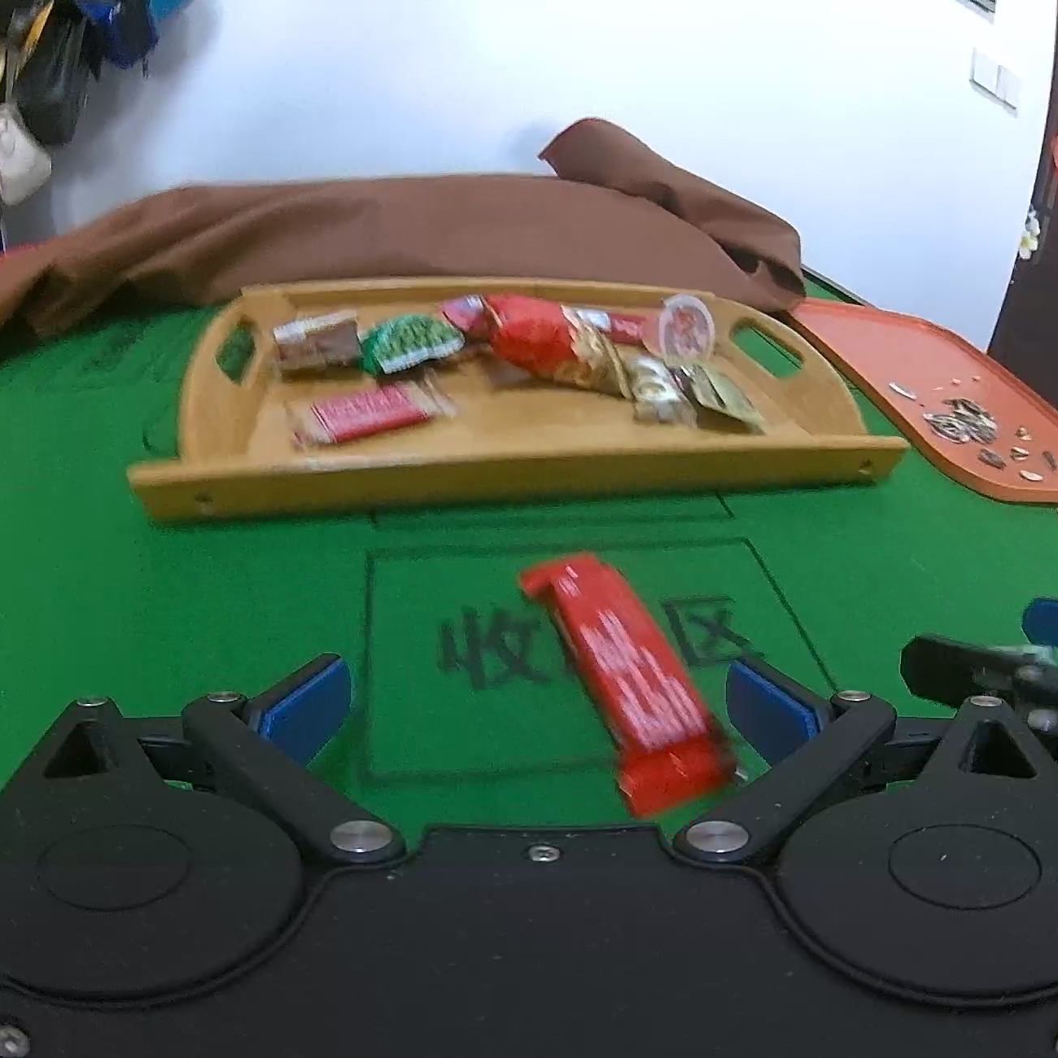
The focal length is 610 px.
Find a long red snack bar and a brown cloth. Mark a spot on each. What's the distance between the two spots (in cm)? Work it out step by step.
Long red snack bar: pixel (628, 676), depth ≈ 17.2 cm
Brown cloth: pixel (384, 229), depth ≈ 44.2 cm
Difference in the image plane ≈ 31.7 cm
Depth difference = 44.2 - 17.2 = 27.0 cm
Total distance = √(difference in the image plane² + depth difference²) = √(31.7² + 27.0²) = 41.6 cm
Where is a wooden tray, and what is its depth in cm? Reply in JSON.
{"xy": [514, 465], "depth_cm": 24.1}
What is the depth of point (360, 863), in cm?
5.6
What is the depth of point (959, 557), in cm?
26.1
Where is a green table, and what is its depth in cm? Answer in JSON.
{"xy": [59, 587], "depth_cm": 18.4}
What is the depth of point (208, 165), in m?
0.774
